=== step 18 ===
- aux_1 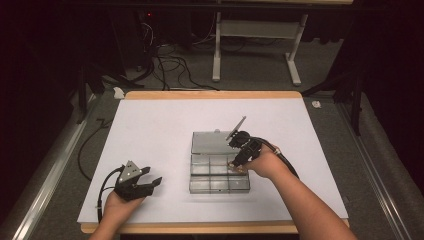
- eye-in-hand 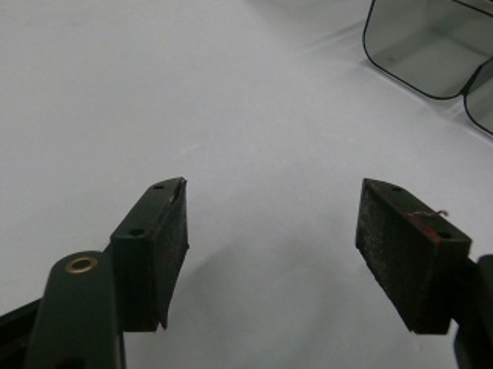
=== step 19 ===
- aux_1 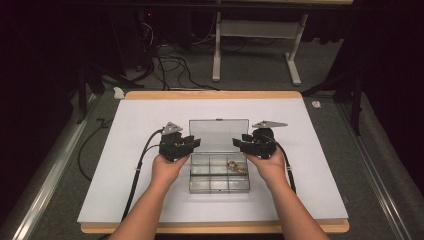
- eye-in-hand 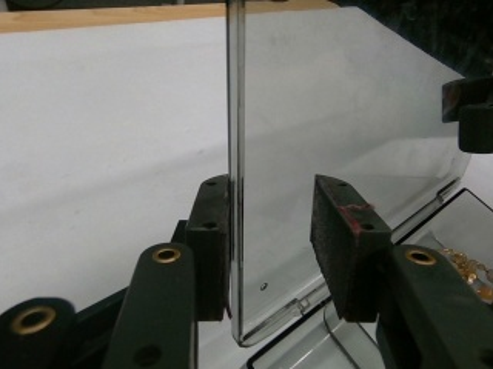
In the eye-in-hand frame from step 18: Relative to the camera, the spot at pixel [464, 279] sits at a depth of 0.065 metres.
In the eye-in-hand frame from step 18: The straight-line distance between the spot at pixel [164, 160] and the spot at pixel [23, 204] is 0.057 metres.
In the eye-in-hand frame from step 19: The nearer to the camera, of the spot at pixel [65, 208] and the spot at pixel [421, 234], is the spot at pixel [65, 208].
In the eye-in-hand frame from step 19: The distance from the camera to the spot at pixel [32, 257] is 0.163 metres.
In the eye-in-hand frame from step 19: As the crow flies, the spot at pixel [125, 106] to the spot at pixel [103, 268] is 0.129 metres.
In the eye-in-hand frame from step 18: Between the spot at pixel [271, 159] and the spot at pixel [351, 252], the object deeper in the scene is the spot at pixel [271, 159].
